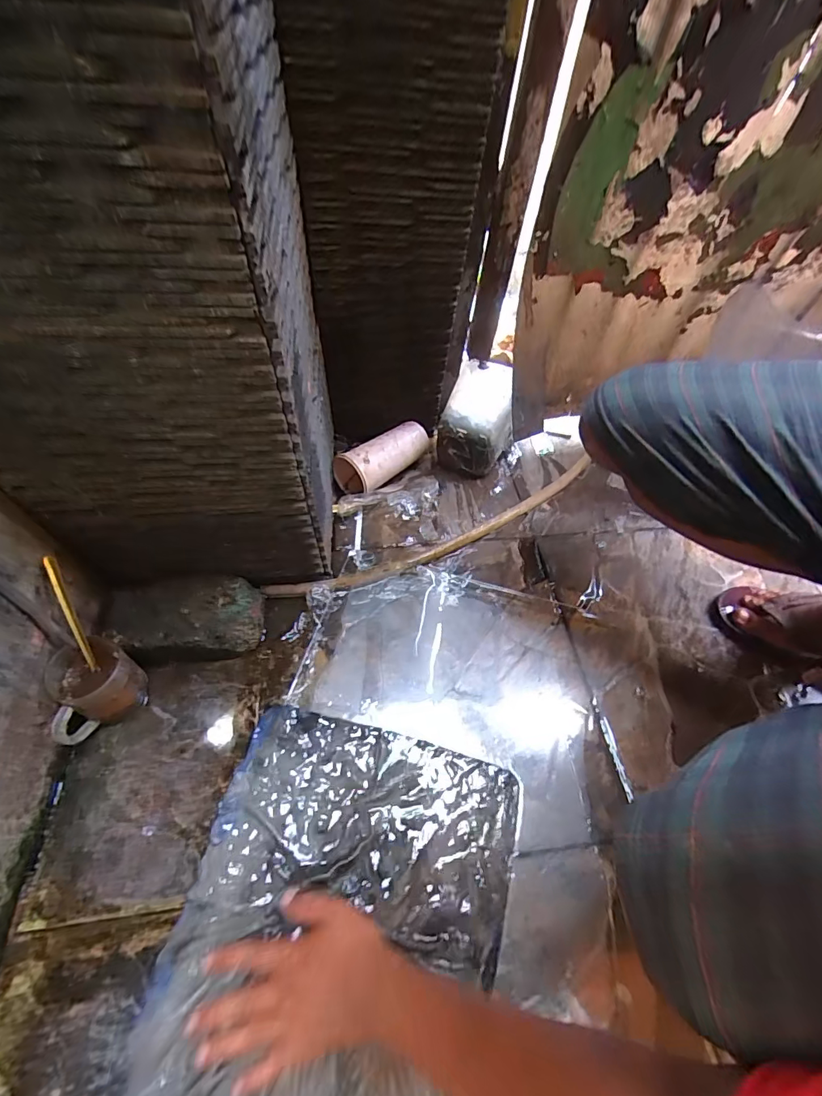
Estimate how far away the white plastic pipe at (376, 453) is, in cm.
73.9
